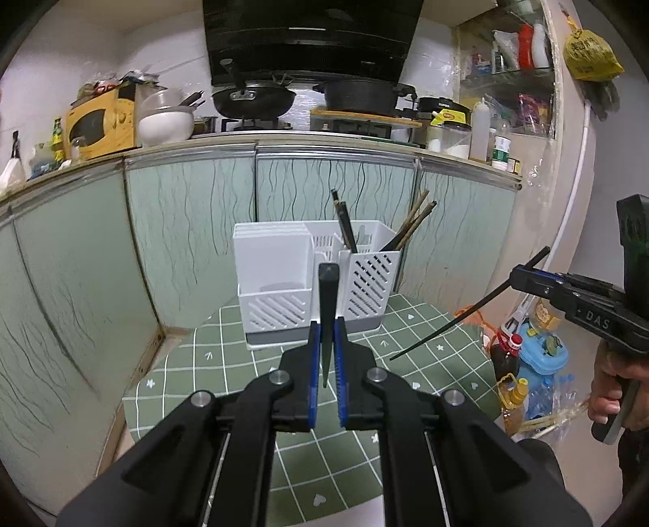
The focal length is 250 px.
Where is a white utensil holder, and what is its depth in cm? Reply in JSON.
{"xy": [278, 284], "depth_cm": 35.5}
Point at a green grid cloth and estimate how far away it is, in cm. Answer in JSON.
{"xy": [325, 471], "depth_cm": 21.7}
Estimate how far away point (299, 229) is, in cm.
34.8
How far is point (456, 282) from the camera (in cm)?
82.7
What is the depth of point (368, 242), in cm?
43.4
